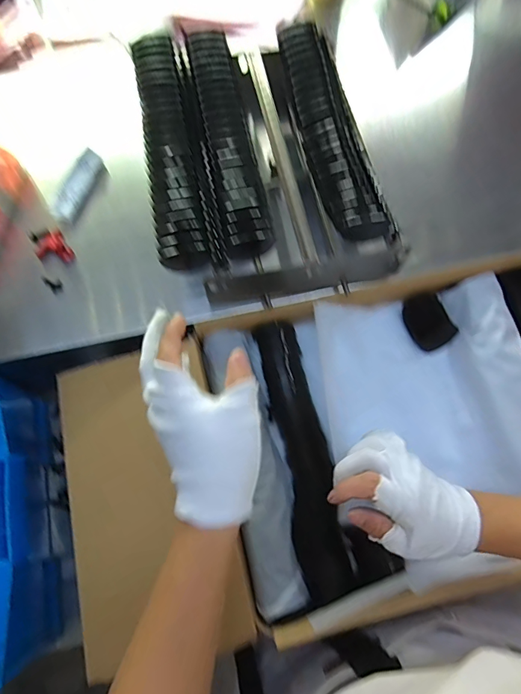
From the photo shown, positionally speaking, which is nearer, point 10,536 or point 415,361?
point 10,536

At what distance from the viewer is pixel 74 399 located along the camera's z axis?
17.82 inches

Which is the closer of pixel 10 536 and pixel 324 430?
pixel 10 536

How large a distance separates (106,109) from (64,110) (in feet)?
0.191

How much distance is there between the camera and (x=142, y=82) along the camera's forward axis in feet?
1.472

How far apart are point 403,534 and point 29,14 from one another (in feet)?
2.762

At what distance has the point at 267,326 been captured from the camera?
484 millimetres

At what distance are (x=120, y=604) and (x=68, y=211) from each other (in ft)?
1.393

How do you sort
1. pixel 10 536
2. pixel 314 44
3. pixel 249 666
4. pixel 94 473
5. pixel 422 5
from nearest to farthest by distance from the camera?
pixel 10 536
pixel 94 473
pixel 314 44
pixel 249 666
pixel 422 5

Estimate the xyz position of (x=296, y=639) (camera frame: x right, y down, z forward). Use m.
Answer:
(0.031, 0.254, 0.363)

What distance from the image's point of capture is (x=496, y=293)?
48.9 cm

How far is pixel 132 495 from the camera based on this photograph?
0.443 meters

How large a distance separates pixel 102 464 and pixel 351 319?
1.047 feet

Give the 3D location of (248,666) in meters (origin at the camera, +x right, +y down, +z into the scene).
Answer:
(-0.015, 0.409, 0.535)

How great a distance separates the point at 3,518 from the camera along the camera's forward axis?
0.383m

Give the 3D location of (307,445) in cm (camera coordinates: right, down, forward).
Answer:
(5.0, 10.5, 44.7)

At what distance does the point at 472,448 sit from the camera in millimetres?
449

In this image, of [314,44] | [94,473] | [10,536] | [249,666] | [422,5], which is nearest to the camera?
[10,536]

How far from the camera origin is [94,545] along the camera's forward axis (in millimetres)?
410

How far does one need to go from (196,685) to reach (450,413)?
1.148 ft

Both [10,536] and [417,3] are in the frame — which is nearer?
[10,536]

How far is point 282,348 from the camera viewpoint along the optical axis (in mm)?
482

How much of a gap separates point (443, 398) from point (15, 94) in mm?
697
